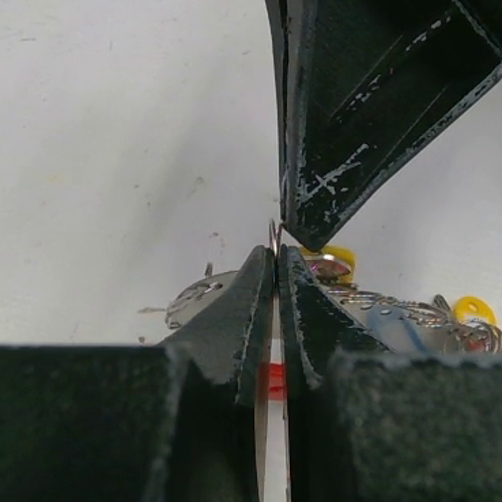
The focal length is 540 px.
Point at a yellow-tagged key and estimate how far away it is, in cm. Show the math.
Location: (467, 309)
Endpoints: (453, 307), (492, 311)
Apparent span = √((492 - 453)² + (311 - 307)²) = 39 px
Real span ≈ 2.1 cm
Distance from the camera = focal length × real span / apparent span = 540 × 2.1 / 39 = 29.1 cm
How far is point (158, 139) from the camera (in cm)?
36.0
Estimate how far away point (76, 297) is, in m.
0.292
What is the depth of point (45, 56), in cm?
41.2
